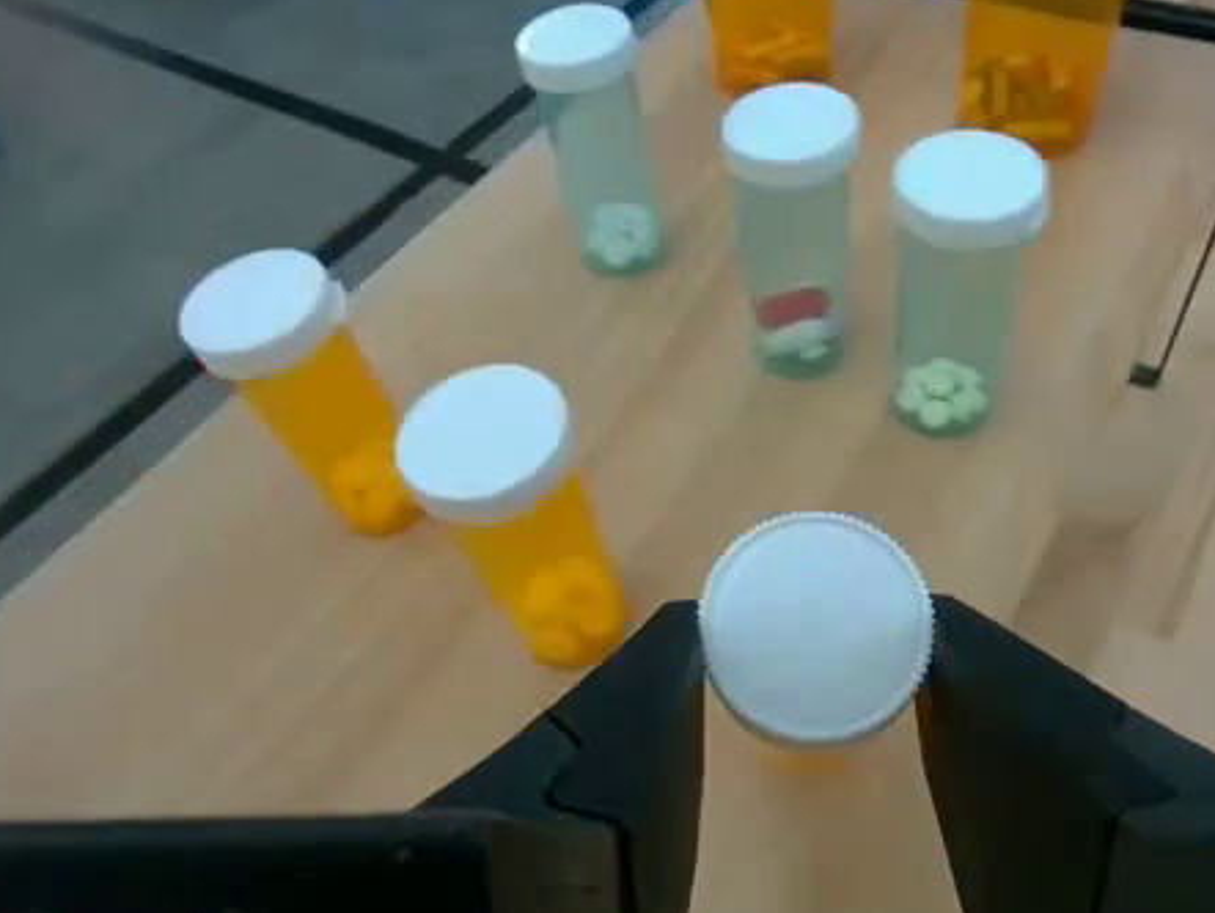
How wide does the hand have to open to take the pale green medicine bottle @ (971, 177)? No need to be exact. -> 2 centimetres
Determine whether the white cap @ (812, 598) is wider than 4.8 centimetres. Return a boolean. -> False
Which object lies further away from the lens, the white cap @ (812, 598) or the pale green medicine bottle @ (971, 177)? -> The pale green medicine bottle
